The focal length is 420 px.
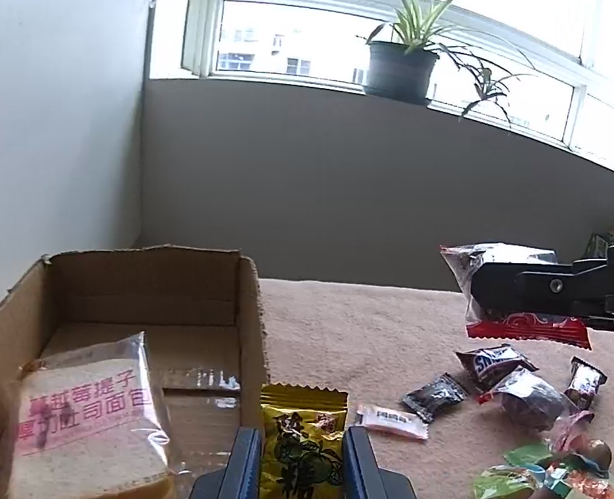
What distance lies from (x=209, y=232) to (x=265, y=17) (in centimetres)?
98.1

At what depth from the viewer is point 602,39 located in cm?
142.7

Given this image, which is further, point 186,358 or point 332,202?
point 332,202

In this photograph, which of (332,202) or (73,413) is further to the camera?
(332,202)

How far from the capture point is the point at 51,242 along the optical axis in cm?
40.5

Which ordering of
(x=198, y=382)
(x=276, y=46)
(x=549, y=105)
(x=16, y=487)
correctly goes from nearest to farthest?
1. (x=16, y=487)
2. (x=198, y=382)
3. (x=276, y=46)
4. (x=549, y=105)

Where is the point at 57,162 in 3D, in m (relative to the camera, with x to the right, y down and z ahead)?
(-0.276, -0.111, 0.406)

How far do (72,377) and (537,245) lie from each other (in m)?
1.037

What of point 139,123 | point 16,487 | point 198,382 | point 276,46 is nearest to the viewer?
point 16,487

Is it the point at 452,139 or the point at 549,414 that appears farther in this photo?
the point at 452,139

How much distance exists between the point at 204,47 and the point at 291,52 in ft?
1.033

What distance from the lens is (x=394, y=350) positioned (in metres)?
0.328

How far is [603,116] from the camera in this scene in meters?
1.600

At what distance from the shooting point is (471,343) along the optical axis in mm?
353

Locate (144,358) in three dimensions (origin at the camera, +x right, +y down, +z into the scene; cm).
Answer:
(-9.1, 5.8, 21.4)

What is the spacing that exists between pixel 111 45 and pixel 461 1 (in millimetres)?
1442

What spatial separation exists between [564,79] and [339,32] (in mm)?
1014

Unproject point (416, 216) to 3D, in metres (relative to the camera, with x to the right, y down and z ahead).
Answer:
(0.233, -0.075, 0.877)

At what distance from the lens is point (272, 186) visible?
0.819m

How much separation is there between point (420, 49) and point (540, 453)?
743 mm

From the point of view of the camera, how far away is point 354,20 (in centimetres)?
140.2

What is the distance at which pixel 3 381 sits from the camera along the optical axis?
7.79 inches

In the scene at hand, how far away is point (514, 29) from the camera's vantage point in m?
1.422
